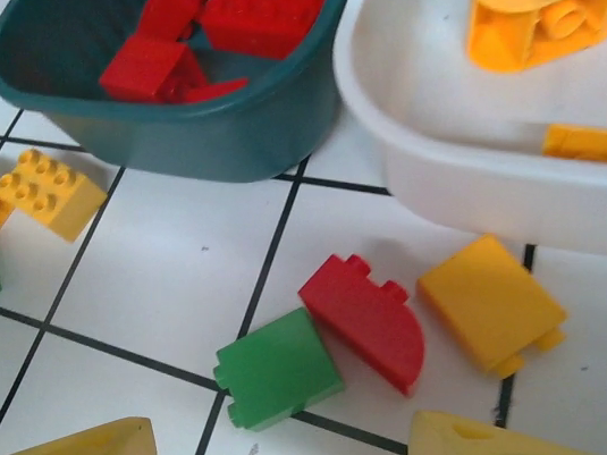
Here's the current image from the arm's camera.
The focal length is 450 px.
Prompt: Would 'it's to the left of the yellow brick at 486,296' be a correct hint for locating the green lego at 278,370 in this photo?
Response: yes

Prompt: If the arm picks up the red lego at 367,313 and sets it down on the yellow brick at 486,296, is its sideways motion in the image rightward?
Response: yes

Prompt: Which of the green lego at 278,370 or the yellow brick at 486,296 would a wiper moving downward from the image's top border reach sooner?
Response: the yellow brick

